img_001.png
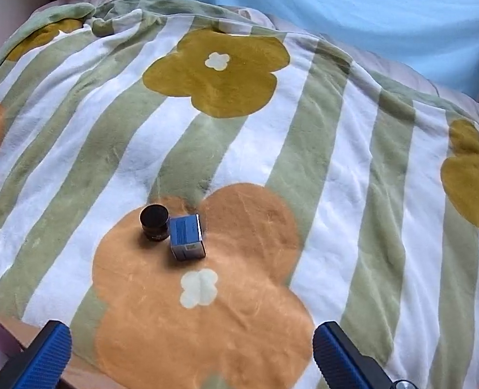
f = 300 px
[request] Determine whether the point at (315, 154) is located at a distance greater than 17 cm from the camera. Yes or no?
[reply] Yes
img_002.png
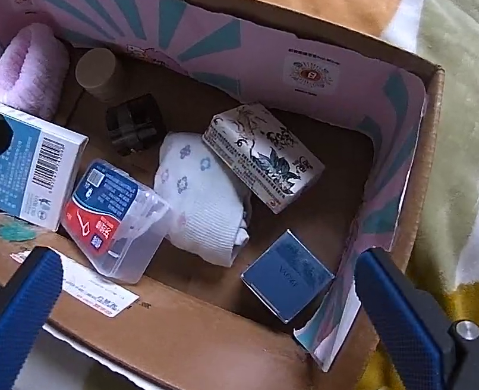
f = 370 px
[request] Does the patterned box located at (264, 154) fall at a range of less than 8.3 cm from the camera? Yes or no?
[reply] No
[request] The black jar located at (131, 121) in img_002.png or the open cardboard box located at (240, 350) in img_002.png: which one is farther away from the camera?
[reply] The black jar
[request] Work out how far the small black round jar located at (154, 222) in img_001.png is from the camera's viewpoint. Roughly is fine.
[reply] About 32 cm
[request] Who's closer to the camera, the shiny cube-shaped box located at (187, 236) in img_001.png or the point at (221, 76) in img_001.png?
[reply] The shiny cube-shaped box located at (187, 236) in img_001.png
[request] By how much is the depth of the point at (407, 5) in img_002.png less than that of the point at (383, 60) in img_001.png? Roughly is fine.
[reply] 37 cm
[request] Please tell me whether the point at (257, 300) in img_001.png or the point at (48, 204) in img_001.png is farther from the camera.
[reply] The point at (48, 204) in img_001.png
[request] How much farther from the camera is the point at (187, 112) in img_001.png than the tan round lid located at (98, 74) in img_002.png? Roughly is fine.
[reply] 20 cm
